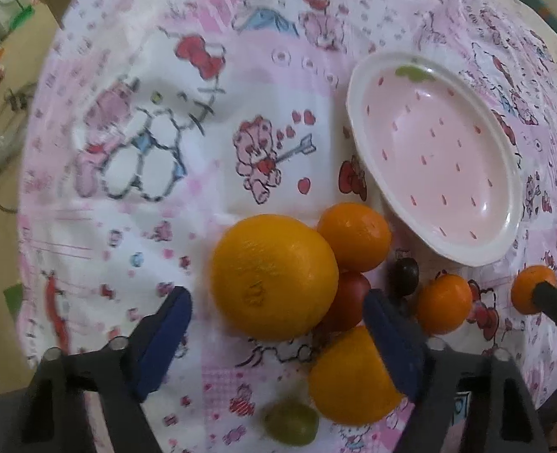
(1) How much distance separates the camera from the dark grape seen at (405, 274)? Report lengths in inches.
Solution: 5.8 inches
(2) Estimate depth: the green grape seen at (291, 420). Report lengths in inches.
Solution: 4.5 inches
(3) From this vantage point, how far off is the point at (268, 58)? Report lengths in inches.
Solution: 6.2 inches
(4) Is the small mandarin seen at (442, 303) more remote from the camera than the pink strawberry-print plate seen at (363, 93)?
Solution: no
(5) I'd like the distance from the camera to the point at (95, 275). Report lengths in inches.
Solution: 4.6 inches
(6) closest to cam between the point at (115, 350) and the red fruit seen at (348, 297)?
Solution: the point at (115, 350)
